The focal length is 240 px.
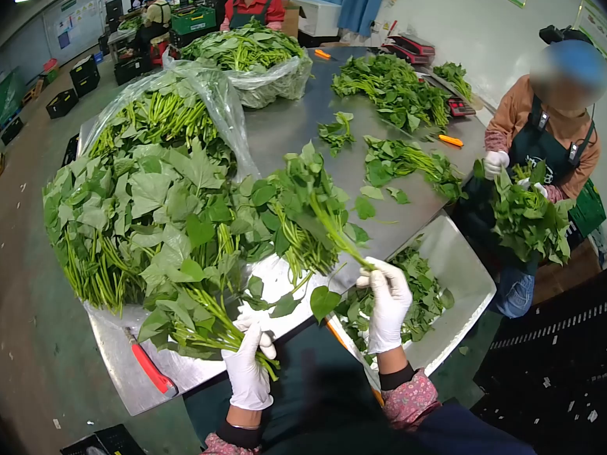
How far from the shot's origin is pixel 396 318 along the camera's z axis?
32.8cm

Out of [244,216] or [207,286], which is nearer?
[207,286]

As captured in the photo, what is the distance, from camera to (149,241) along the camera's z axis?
34.1cm

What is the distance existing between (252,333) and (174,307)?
11.5 centimetres

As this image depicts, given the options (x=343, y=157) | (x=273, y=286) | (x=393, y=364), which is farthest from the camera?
(x=343, y=157)

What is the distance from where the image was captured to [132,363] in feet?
1.207

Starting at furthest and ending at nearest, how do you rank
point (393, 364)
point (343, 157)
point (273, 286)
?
point (343, 157) > point (273, 286) > point (393, 364)

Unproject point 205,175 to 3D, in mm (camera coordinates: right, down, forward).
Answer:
(-180, -96, 409)

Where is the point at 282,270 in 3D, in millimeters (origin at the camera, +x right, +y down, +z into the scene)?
(-46, 95, 528)

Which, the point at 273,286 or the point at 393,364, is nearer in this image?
the point at 393,364

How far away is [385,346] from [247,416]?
237mm

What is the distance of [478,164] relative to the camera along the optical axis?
47.4 cm

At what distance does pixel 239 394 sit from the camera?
0.273 m

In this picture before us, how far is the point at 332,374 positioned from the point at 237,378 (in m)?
0.262

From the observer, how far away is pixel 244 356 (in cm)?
29.4

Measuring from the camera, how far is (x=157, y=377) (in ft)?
1.174

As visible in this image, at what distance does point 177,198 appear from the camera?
1.116 feet

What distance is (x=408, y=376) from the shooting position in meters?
0.322

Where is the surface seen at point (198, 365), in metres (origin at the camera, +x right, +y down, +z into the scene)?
(-0.219, 0.287, 0.407)

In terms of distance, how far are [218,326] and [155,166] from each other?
286 millimetres

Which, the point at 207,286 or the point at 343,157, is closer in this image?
the point at 207,286

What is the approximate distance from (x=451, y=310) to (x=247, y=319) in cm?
96.5

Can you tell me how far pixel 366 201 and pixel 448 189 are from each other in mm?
323
